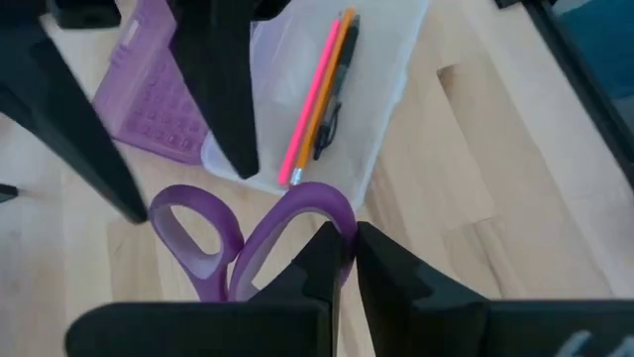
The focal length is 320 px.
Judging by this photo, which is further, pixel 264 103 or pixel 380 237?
pixel 264 103

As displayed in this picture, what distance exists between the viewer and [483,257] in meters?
0.229

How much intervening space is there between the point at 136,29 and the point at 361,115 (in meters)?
0.242

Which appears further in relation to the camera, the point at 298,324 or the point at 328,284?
the point at 328,284

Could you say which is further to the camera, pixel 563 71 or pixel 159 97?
pixel 159 97

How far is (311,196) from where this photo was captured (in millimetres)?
91

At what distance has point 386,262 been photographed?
0.075 m

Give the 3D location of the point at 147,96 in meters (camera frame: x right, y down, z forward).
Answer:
(-0.171, -0.084, 0.317)

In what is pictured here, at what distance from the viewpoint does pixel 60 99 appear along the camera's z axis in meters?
0.083

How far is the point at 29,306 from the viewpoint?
0.949 ft

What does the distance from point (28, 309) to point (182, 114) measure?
0.225 m

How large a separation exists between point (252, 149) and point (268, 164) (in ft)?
0.524

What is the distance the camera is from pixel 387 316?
7.1 centimetres

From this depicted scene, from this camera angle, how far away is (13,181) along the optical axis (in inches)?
13.05

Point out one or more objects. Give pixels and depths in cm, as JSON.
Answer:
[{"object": "purple-handled scissors", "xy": [248, 248], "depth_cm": 10.9}]

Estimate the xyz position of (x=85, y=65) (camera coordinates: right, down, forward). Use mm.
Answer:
(-261, -129, 355)

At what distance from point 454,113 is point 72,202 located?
362mm

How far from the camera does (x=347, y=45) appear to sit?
0.284 metres
